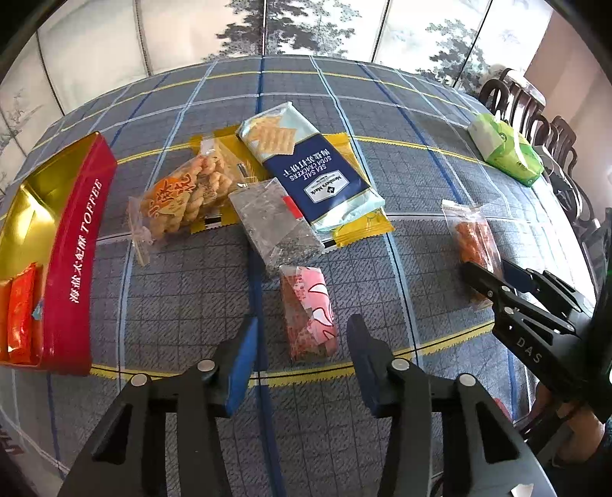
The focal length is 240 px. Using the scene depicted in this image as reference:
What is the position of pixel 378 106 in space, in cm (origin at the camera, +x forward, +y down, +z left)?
(27.7, -22.2, -10.6)

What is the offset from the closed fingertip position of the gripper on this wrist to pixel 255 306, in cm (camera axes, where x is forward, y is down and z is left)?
(1.3, -0.6, 3.1)

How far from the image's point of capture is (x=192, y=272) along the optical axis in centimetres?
14.8

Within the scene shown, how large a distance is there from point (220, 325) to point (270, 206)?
80 millimetres

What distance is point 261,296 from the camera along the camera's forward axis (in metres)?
0.146

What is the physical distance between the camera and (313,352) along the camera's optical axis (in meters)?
0.107

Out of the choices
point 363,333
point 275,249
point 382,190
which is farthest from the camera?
point 382,190

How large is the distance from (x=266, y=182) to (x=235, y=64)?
395 mm

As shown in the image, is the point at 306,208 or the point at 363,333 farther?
the point at 306,208

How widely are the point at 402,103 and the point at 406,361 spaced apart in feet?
1.276

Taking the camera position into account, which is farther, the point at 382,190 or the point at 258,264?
the point at 382,190

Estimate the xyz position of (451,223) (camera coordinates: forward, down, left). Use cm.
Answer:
(18.3, -3.4, -13.3)

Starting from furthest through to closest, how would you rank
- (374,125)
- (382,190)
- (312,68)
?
(312,68) > (374,125) > (382,190)

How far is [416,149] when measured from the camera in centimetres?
23.7

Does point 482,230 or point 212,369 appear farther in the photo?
point 482,230

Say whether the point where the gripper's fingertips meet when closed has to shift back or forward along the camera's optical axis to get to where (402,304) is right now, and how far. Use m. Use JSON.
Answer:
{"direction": "forward", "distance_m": 0.023}

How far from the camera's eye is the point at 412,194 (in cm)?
20.1

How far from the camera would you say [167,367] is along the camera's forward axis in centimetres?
11.9

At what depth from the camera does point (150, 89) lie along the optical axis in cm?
28.1

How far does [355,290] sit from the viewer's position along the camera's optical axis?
155mm

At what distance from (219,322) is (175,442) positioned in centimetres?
8.9

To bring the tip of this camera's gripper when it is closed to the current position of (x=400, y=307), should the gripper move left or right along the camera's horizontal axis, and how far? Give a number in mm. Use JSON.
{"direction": "right", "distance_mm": 67}

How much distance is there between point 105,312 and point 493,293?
0.931 feet

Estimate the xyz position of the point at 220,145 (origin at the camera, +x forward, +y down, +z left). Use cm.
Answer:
(15.9, -8.9, 6.6)

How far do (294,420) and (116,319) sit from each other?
0.460 feet

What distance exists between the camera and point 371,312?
14.9 cm

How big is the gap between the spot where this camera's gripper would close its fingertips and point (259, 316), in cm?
3.0
